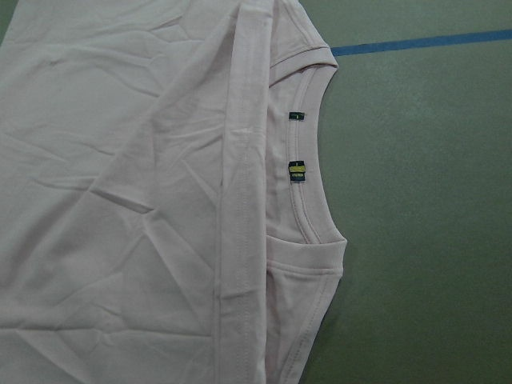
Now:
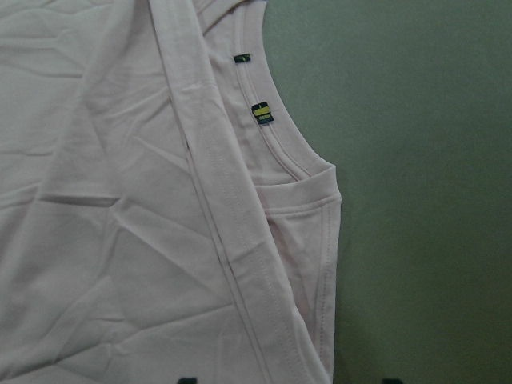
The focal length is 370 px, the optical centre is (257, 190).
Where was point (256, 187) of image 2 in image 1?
[267, 237]
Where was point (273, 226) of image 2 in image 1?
[270, 278]
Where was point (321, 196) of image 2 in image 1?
[323, 265]
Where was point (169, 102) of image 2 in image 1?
[220, 138]
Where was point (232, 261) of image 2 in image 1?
[223, 297]
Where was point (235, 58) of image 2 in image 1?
[290, 113]
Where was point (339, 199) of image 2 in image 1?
[340, 274]
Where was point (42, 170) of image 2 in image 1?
[103, 167]
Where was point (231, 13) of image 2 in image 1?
[301, 72]
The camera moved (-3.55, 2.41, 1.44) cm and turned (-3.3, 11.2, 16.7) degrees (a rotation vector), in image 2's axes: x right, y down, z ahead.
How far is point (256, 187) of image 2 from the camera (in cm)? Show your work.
In image 1: (267, 237)
Lens distortion: small
Corrected for the turn = (267, 237) rotated by (3.3, -11.2, -16.7) degrees = (205, 222)
Shift in x = 205 - 256 = -51 px
Pixels from centre = 205 - 257 = -52 px
Depth = (focal length * move right - pixels from centre * move ahead) / shift = (370 * (-3.55) - (-52) * 1.44) / (-51) = (-1313.5 - (-74.88)) / (-51) = -1238.62 / (-51) = 24.3 cm
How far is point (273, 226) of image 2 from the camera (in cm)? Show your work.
In image 1: (270, 278)
Lens distortion: small
Corrected for the turn = (270, 278) rotated by (3.3, -11.2, -16.7) degrees = (220, 260)
Shift in x = 220 - 273 = -53 px
Pixels from centre = 220 - 257 = -37 px
Depth = (focal length * move right - pixels from centre * move ahead) / shift = (370 * (-3.55) - (-37) * 1.44) / (-53) = (-1313.5 - (-53.28)) / (-53) = -1260.22 / (-53) = 23.8 cm
